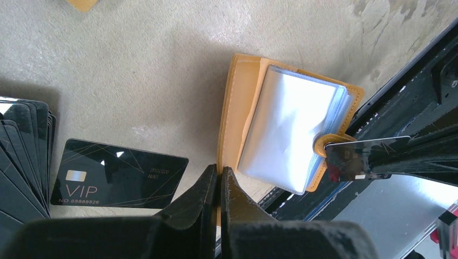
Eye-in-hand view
the black card seen at [110, 175] span ... 8.4 cm
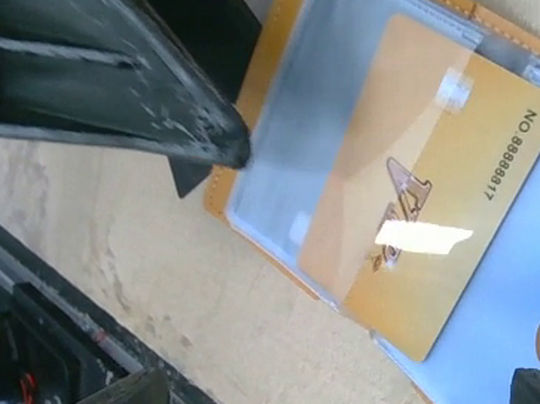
the orange-gold card seen at [451, 124] span ... 8.6 cm
